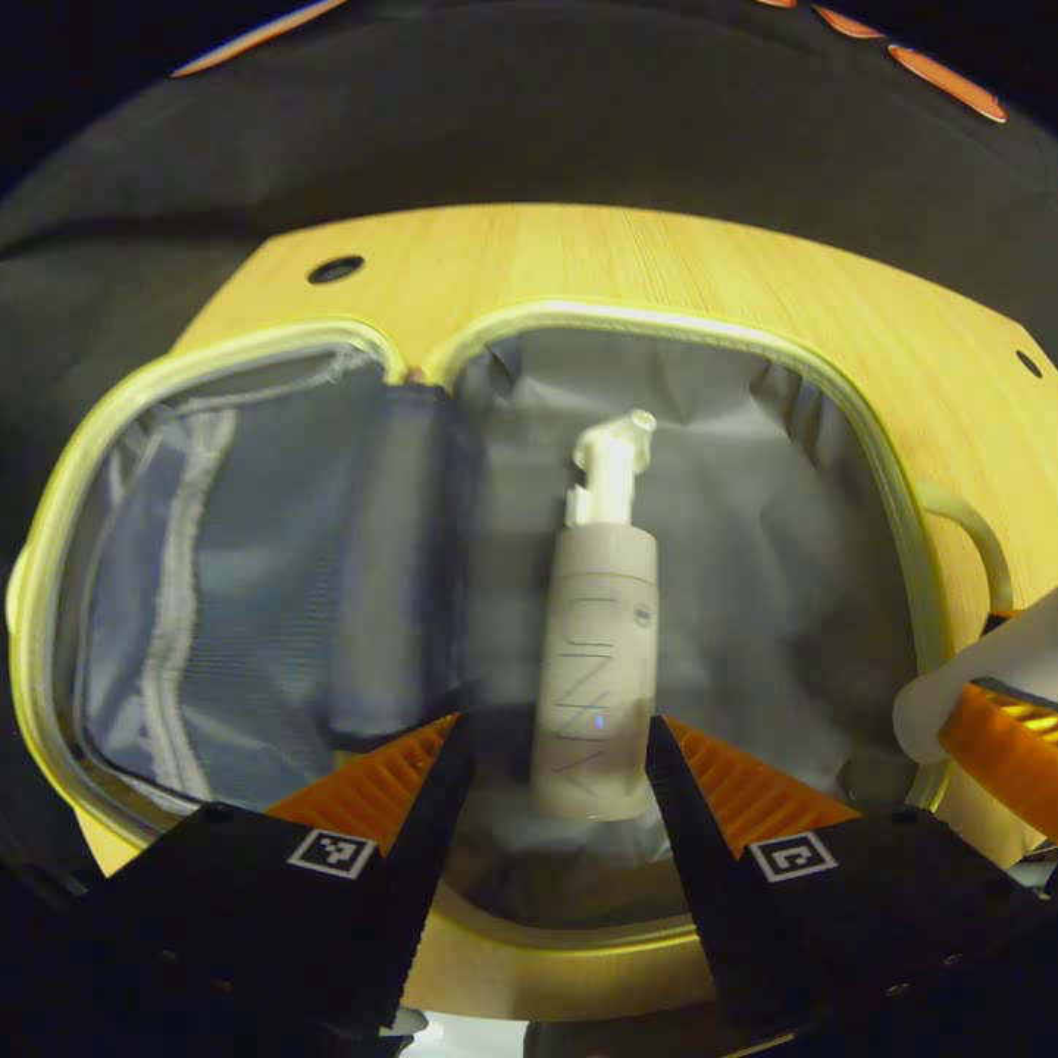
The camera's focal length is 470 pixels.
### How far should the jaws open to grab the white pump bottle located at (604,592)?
roughly 4.1 centimetres

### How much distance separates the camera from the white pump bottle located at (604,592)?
Roughly 16.6 centimetres.

